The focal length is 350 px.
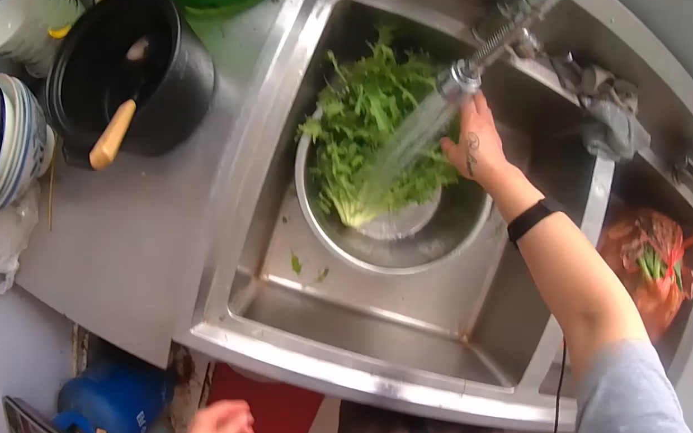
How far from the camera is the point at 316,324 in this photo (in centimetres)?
70.7

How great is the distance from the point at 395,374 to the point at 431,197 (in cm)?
37.7

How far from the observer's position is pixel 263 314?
700 mm

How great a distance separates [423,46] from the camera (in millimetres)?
541

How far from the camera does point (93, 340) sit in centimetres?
97.1

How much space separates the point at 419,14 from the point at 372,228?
437 mm

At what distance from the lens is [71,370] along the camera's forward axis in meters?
0.810

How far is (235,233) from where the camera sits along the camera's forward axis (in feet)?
1.491

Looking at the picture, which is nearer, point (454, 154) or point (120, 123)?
point (120, 123)

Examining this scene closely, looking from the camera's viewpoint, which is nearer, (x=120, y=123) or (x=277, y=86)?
(x=120, y=123)

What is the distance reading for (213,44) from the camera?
478 mm

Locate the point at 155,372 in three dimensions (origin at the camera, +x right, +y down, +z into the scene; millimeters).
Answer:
(-768, 610, 1122)

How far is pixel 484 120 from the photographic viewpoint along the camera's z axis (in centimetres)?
43.1

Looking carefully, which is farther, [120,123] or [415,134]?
[415,134]

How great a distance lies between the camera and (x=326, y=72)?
586 mm

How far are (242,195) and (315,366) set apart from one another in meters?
0.269

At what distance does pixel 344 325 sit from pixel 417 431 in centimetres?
28.4

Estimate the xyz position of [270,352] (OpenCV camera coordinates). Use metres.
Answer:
(-0.112, 0.198, 0.469)

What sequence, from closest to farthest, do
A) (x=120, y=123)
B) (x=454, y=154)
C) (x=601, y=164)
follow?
(x=120, y=123)
(x=454, y=154)
(x=601, y=164)

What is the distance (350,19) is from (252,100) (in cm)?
23.0

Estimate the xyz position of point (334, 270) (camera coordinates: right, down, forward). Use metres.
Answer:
(-0.026, 0.116, 0.730)

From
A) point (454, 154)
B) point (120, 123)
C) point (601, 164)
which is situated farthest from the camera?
point (601, 164)

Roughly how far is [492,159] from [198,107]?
42.2 cm
